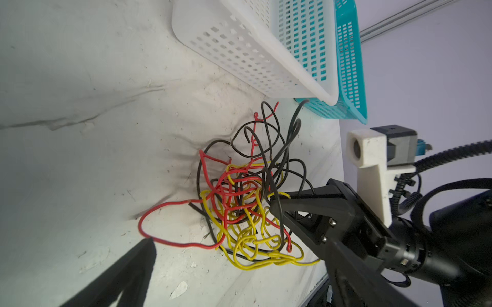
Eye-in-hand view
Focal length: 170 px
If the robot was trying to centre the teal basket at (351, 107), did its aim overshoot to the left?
yes

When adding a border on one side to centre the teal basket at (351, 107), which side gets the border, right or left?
right

